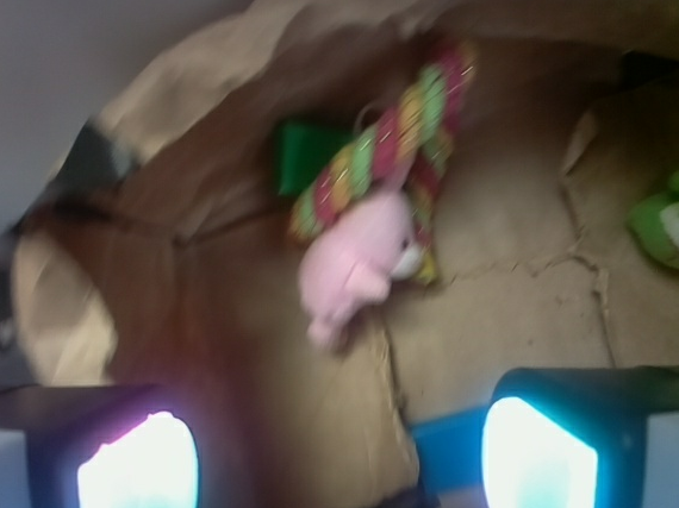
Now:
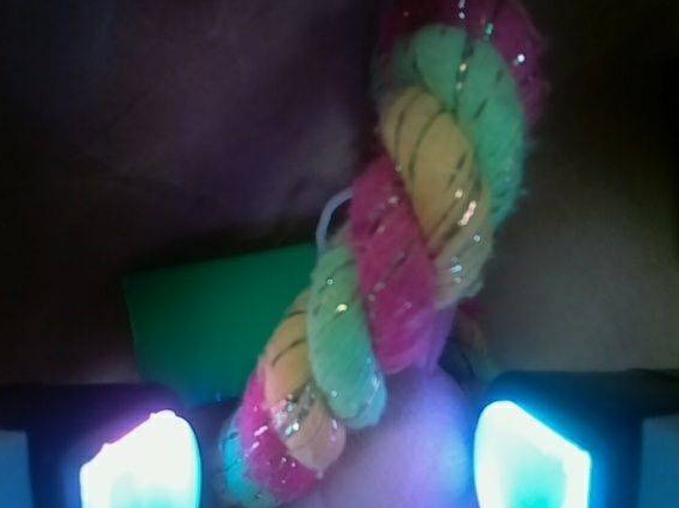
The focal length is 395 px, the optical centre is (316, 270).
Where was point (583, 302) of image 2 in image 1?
[507, 210]
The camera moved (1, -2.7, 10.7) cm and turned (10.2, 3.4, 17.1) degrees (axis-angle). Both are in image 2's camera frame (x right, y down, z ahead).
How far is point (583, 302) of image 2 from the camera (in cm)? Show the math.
Match in image 1: (507, 210)
Lens distortion: too large to triangulate
Estimated depth ≈ 9.0 cm
